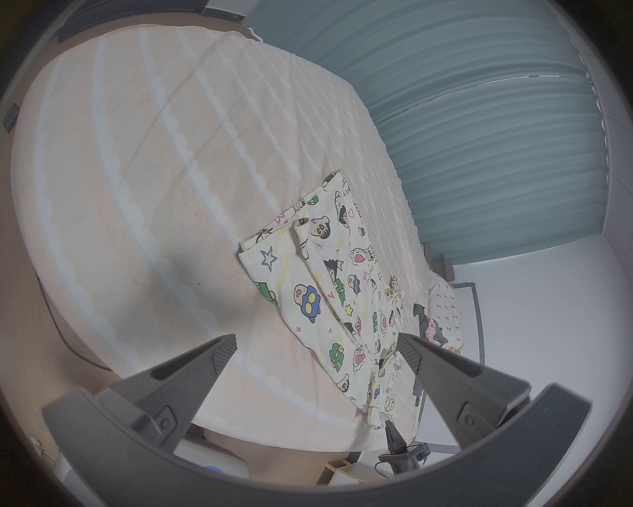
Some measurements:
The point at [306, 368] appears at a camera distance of 8.3 inches.
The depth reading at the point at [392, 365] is 16.8 inches.
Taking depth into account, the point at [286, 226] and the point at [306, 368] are 7.7 inches apart.
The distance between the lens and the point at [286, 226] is 8.2 inches.
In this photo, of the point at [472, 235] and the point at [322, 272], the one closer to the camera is the point at [322, 272].
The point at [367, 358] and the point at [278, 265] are 11.9 inches apart.
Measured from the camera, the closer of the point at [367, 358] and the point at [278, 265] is the point at [278, 265].
